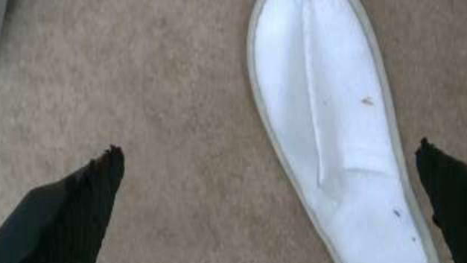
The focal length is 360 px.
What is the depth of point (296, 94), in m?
0.304
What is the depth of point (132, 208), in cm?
42.7
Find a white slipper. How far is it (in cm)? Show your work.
Pixel: (317, 76)
Edge pixels: (282, 163), (397, 131)
Span in pixels = √((397 - 282)² + (163 - 131)²) = 119 px
True span ≈ 10.2 cm
Distance from the camera = focal length × true span / span in pixels = 360 × 10.2 / 119 = 30.9 cm
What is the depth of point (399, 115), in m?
0.310
